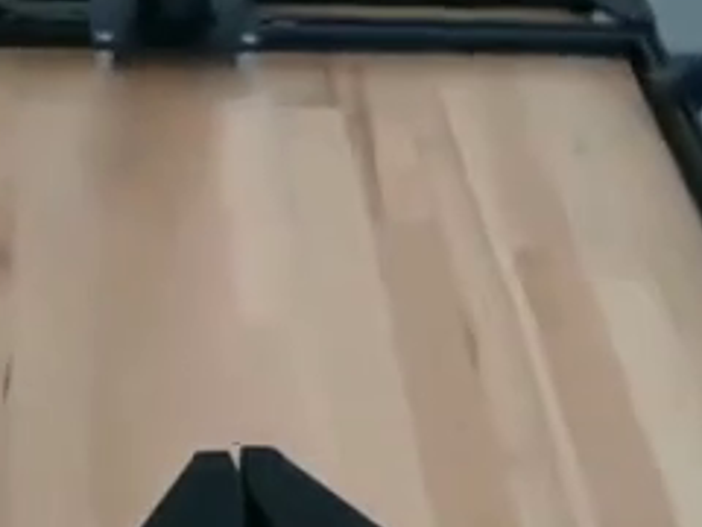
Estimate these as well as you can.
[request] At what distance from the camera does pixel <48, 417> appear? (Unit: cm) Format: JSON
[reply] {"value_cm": 51.4}
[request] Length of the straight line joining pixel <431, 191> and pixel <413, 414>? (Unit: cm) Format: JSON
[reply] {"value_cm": 18.1}
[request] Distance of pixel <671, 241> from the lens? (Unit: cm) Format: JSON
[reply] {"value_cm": 71.7}
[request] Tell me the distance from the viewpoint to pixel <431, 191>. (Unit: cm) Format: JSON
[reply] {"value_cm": 69.3}
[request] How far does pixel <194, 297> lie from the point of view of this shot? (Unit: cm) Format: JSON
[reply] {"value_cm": 58.9}
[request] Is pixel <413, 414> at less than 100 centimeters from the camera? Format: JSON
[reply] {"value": true}
